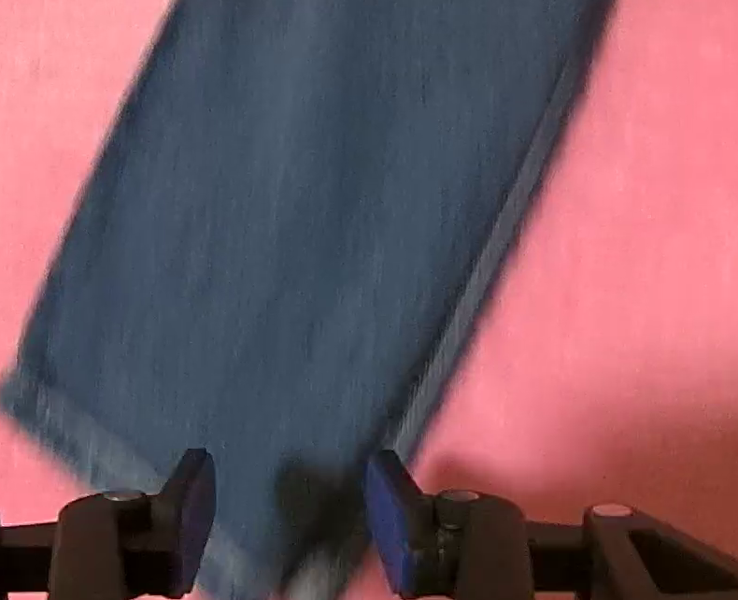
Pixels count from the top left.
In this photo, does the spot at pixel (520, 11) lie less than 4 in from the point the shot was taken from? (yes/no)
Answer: No
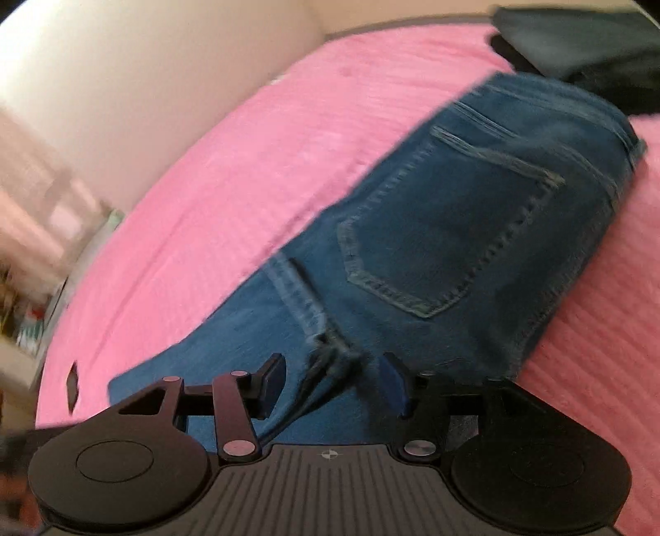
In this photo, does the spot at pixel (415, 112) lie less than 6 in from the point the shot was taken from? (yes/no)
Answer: No
